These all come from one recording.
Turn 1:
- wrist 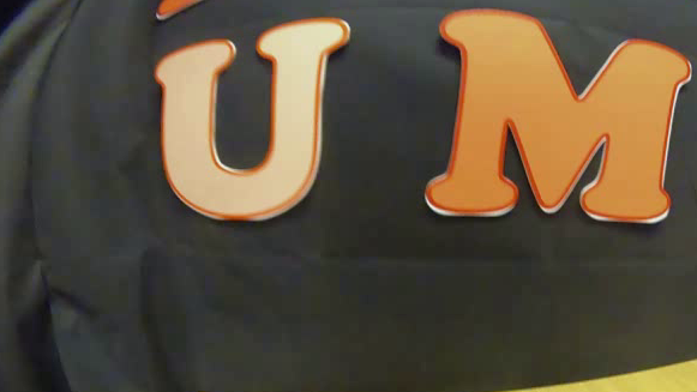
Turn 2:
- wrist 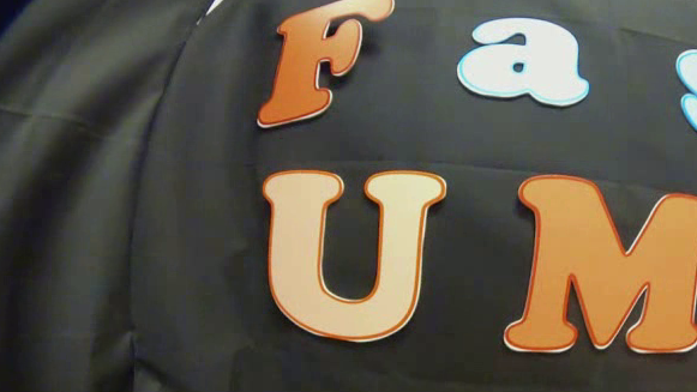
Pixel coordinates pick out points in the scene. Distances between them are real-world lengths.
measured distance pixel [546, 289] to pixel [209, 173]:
52.4 centimetres.
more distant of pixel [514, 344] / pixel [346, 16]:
Pixel [346, 16].
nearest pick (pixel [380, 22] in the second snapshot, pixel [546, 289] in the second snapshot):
Pixel [546, 289] in the second snapshot.
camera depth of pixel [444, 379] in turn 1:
49.1 centimetres.
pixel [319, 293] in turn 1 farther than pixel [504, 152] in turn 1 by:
7.2 centimetres.
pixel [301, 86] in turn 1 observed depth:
41.4 centimetres.
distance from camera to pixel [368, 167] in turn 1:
43.4 centimetres.
